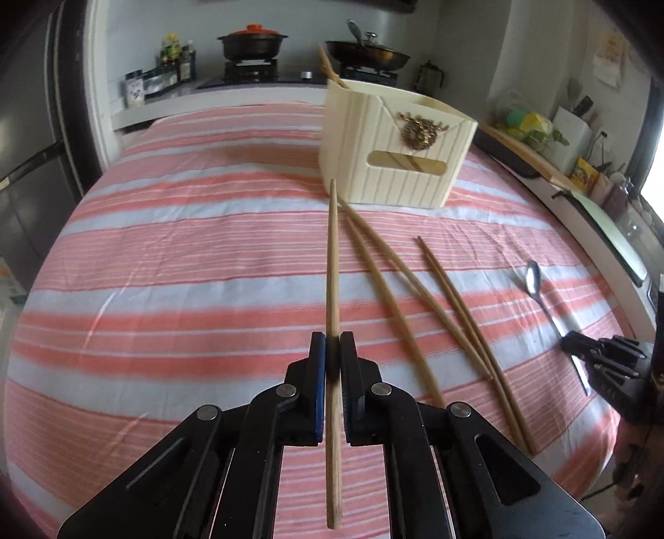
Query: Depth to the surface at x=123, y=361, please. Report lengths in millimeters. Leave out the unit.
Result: 125
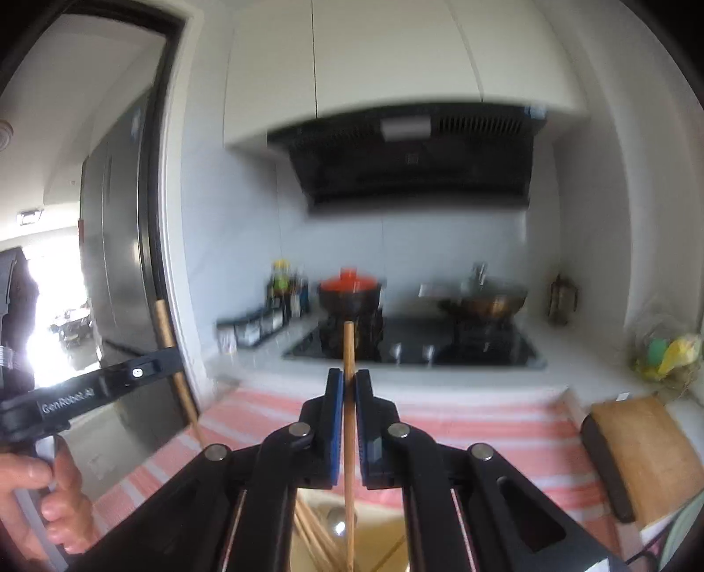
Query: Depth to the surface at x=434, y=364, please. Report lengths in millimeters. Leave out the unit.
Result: 656
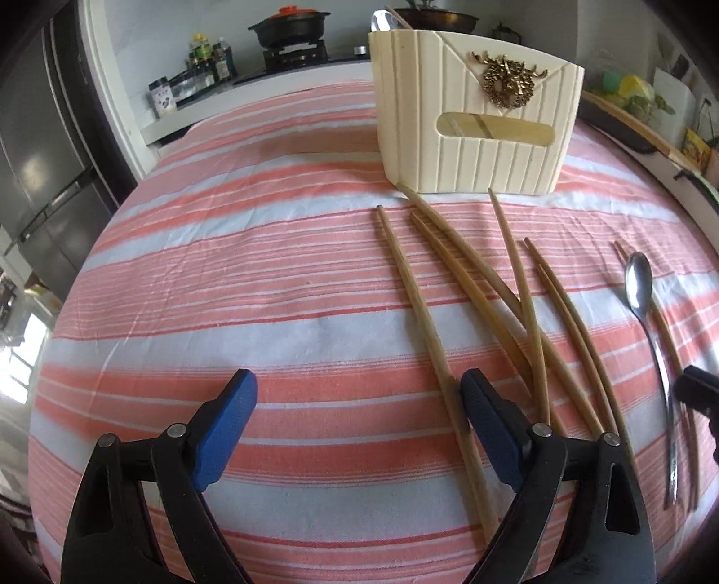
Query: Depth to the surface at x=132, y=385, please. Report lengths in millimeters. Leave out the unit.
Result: 120
